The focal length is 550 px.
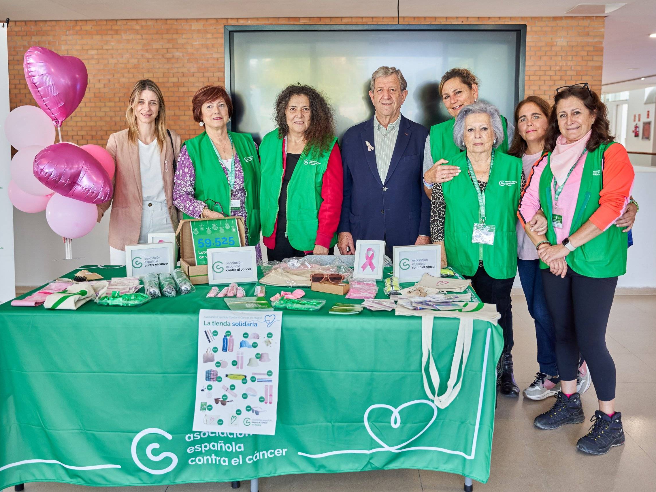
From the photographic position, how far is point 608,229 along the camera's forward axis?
2406 millimetres

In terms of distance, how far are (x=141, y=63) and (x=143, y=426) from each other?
5814 millimetres

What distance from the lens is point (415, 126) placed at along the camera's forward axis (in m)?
3.13

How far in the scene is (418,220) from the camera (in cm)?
311

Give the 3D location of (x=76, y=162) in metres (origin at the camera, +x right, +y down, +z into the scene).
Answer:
(-1.23, -0.41, 2.69)

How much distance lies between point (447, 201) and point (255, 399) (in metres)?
1.29

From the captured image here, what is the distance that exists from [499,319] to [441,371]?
0.85 metres

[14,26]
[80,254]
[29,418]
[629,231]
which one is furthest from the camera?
[14,26]

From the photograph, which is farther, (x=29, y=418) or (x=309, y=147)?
(x=309, y=147)

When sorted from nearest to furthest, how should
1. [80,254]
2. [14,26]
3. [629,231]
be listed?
[629,231] < [80,254] < [14,26]

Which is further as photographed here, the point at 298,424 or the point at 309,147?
the point at 309,147

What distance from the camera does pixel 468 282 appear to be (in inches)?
94.4

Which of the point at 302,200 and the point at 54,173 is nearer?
the point at 54,173

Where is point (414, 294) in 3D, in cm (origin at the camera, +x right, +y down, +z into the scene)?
(35, 20, 225)

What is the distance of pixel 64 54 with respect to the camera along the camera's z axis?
701 cm

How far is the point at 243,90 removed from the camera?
153 inches

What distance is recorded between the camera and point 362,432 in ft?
7.02

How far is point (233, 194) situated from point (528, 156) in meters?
1.60

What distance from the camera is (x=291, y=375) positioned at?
6.89 ft

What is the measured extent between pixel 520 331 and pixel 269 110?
2.58 metres

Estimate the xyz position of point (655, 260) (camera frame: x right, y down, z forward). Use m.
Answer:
(3.24, 0.14, 5.46)

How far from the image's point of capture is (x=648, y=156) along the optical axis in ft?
42.5

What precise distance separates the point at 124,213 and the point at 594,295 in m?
2.42
